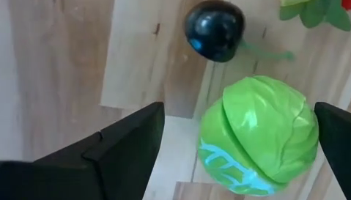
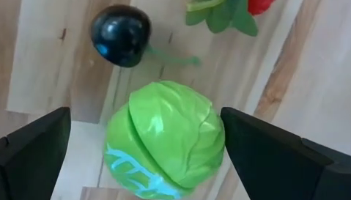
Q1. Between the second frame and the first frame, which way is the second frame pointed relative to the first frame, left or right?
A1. right

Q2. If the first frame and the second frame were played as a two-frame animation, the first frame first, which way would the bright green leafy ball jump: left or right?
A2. left

